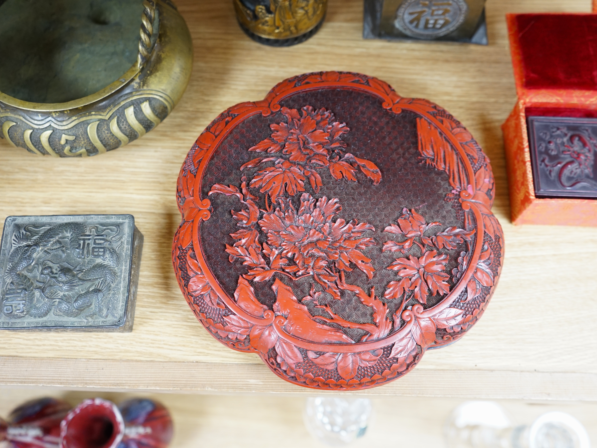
Looking through the camera, the red carved lacquer box located at [336, 230] is about 21.2 inches away.
The camera sees the surface at [285, 94] at a depth of 23.0 inches.
From the lens, the surface at [425, 215] is about 21.4 inches away.
The camera is separated from the surface at [222, 85] by 25.6 inches.
The surface at [169, 304] appears at a camera distance of 22.6 inches.
